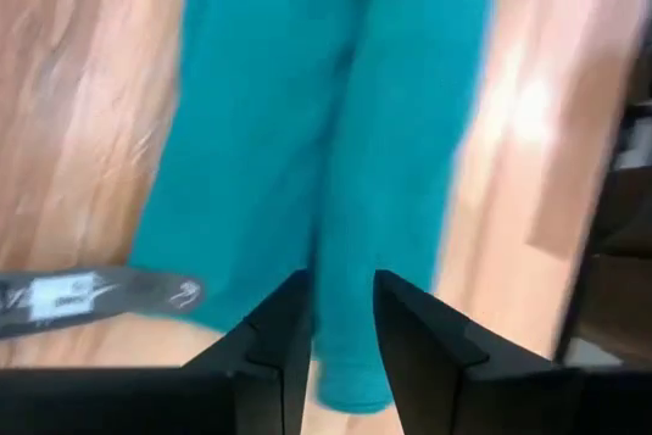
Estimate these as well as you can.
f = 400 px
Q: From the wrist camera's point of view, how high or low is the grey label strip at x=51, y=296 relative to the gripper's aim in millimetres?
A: Down by 4 millimeters
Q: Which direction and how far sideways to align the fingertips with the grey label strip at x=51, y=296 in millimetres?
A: Left by 86 millimeters
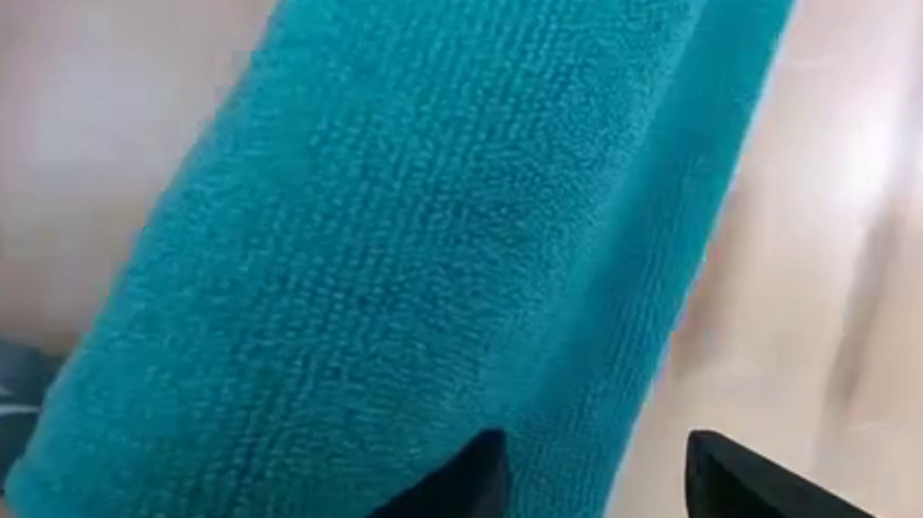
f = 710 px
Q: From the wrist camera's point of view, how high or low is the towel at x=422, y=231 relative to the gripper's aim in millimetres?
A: Up by 38 millimeters
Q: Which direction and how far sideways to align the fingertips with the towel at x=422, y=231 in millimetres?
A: Left by 25 millimeters
